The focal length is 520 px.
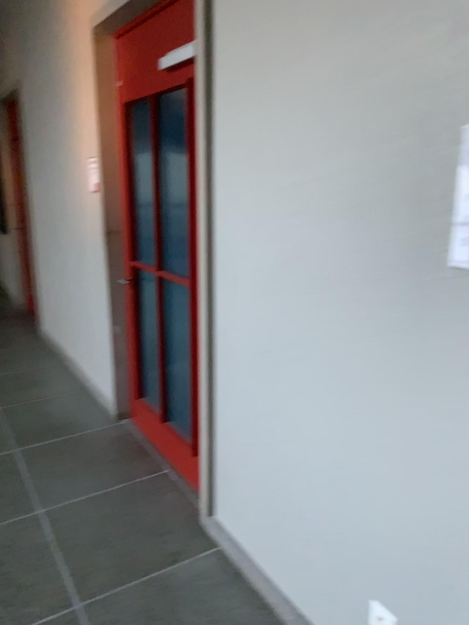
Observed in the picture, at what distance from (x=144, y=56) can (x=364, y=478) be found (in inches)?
92.8

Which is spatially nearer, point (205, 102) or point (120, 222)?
point (205, 102)

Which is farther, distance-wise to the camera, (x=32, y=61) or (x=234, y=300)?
(x=32, y=61)

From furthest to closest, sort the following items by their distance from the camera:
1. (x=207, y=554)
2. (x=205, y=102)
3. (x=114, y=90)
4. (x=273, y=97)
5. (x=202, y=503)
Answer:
(x=114, y=90) → (x=202, y=503) → (x=207, y=554) → (x=205, y=102) → (x=273, y=97)

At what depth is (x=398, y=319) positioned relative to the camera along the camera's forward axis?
1.34 m

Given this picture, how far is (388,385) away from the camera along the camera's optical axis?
1400 mm

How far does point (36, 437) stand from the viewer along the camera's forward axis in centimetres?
320

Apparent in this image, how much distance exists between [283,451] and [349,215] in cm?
92

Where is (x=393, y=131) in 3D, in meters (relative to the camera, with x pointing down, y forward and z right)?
(-0.43, 1.28, 0.40)

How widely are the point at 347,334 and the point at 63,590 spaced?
153 centimetres

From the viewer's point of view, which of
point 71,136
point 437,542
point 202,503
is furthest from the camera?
point 71,136

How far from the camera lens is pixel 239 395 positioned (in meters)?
2.13

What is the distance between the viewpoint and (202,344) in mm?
2246

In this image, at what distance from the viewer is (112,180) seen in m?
3.28

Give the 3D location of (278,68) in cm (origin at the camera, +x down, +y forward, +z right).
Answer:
(-75, 163, 14)

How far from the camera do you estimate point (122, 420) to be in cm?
347

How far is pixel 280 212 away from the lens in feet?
5.66

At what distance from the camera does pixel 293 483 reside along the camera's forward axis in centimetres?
187

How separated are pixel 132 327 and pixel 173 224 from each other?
844mm

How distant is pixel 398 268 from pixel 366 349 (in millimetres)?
263

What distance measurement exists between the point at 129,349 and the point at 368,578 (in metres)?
2.19

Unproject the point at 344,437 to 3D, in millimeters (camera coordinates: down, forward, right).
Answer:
(405, 1587, 342)

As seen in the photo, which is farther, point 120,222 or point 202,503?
point 120,222
